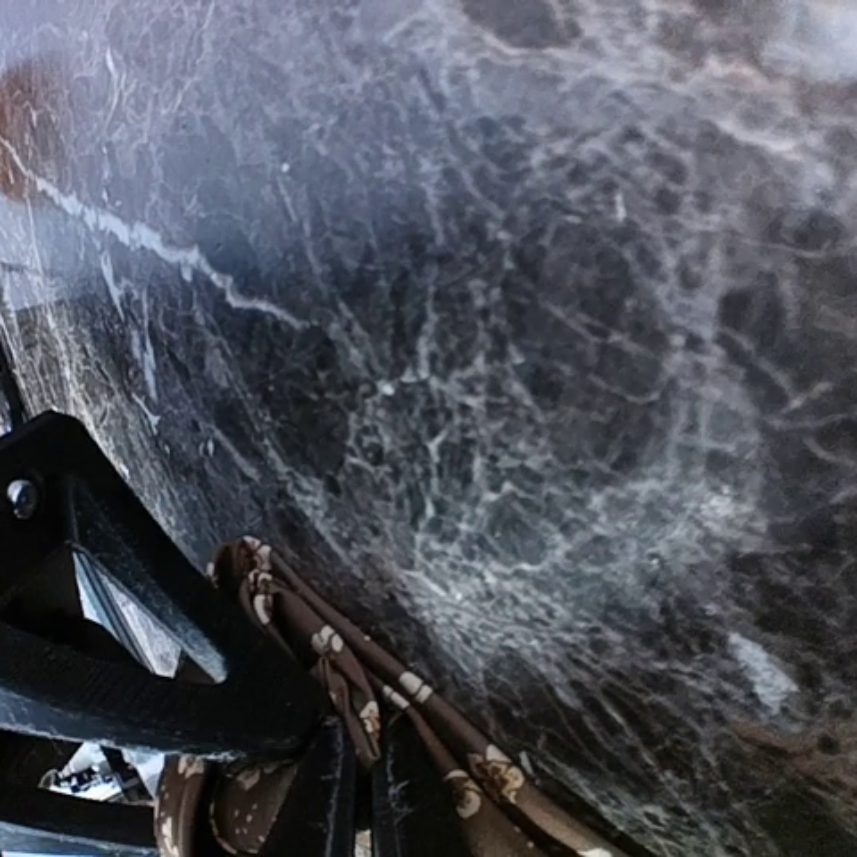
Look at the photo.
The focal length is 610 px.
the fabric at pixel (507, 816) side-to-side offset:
Right by 2 cm
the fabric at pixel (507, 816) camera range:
7 cm
